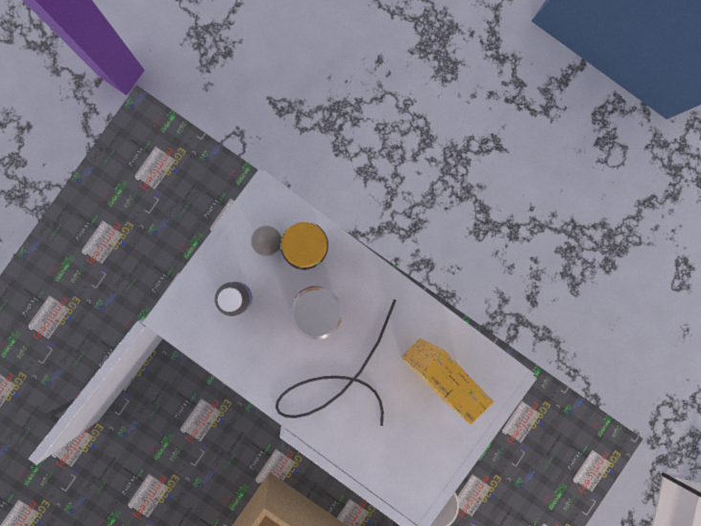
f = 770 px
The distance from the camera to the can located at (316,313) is 96 centimetres.
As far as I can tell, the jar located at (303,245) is 96 centimetres from the camera.
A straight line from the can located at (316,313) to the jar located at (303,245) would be 9 centimetres long.
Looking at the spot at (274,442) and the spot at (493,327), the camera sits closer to the spot at (274,442).
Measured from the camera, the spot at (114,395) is 133 centimetres away.
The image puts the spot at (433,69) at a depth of 232 centimetres.
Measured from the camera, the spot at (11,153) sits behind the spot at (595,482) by 80 centimetres.
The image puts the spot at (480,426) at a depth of 110 centimetres.
